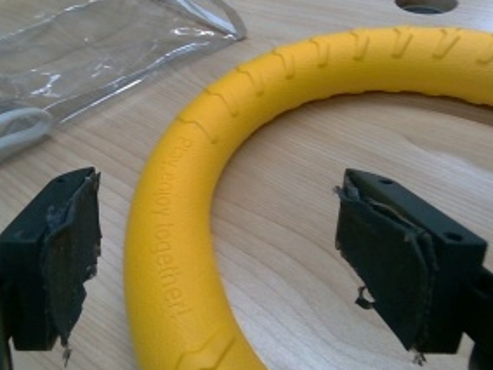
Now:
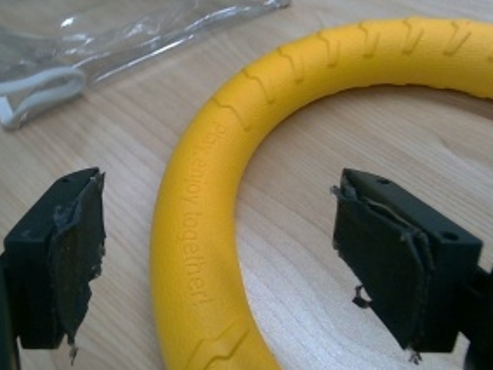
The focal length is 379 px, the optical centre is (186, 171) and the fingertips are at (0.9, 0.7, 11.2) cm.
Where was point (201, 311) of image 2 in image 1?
[180, 322]
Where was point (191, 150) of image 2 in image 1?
[159, 165]
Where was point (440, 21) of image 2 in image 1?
[383, 29]
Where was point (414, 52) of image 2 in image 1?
[364, 59]
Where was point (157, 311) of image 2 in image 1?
[134, 333]
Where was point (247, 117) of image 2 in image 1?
[212, 130]
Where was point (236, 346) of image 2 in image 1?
[222, 356]
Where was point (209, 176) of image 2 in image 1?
[178, 188]
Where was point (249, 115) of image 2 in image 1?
[214, 128]
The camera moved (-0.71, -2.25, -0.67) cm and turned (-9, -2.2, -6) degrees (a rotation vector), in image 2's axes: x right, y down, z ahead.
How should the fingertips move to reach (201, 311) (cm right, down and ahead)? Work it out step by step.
Same point in image 1: (180, 322)
Lens distortion: small
Corrected for the turn = (180, 322) rotated by (9, 2.2, 6) degrees = (183, 256)
Disparity in y = 256 − 311 = -55 px
Pixels from centre = 256 − 171 = 85 px
Depth = (focal length × move down − pixels from centre × move ahead) ÷ disparity = (379 × (-2.25) − 85 × (-0.67)) ÷ (-55) = (-852.75 − (-56.95)) ÷ (-55) = -795.8 ÷ (-55) = 14.5 cm
Right of the camera = (x − centre x) × depth ÷ focal length = (201 − 186) × 14.5 ÷ 379 = 0.6 cm
Down from the camera = (y − centre y) × depth ÷ focal length = (311 − 171) × 14.5 ÷ 379 = 5.4 cm
From the fingertips = (right, down, depth) − fingertips = (0.6, 5.4, 14.5) − (0.9, 0.7, 11.2) = (-0.3, 4.7, 3.3) cm
Is that point where the fingertips would close? no
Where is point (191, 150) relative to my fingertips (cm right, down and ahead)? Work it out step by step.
Same point in image 1: (159, 165)
Lens distortion: small
Corrected for the turn = (159, 165) rotated by (9, 2.2, 6) degrees = (177, 103)
Disparity in y = 103 − 150 = -47 px
Pixels from centre = 103 − 171 = -68 px
Depth = (focal length × move down − pixels from centre × move ahead) ÷ disparity = (379 × (-2.25) − (-68) × (-0.67)) ÷ (-47) = (-852.75 − 45.56) ÷ (-47) = -898.31 ÷ (-47) = 19.1 cm
Right of the camera = (x − centre x) × depth ÷ focal length = (191 − 186) × 19.1 ÷ 379 = 0.3 cm
Down from the camera = (y − centre y) × depth ÷ focal length = (150 − 171) × 19.1 ÷ 379 = -1.1 cm
From the fingertips = (right, down, depth) − fingertips = (0.3, -1.1, 19.1) − (0.9, 0.7, 11.2) = (-0.6, -1.8, 7.9) cm
Is that point where the fingertips would close? no
